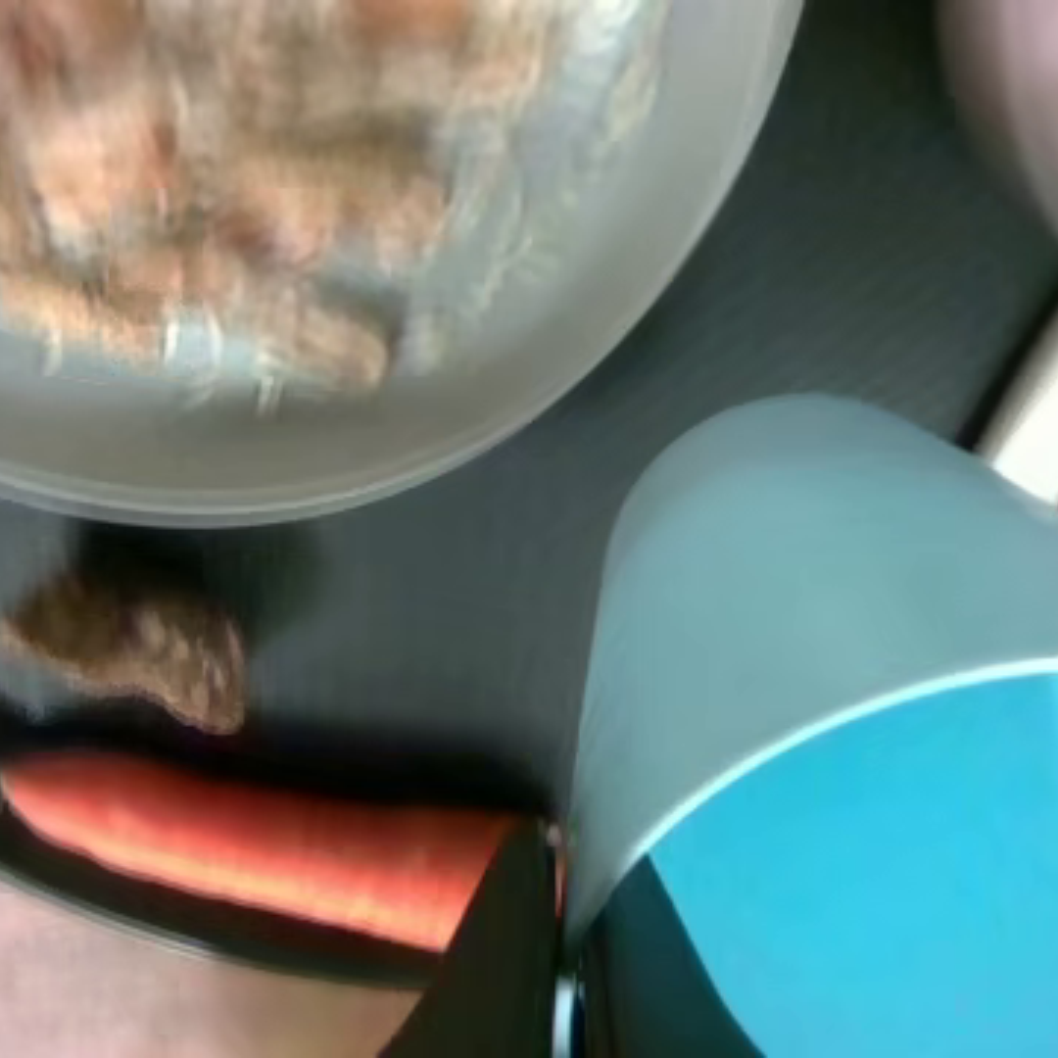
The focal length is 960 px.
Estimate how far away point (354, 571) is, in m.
0.200
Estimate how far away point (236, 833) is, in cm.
20.8
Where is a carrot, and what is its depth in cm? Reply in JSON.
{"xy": [365, 868], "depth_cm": 21.1}
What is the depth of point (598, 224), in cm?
16.9
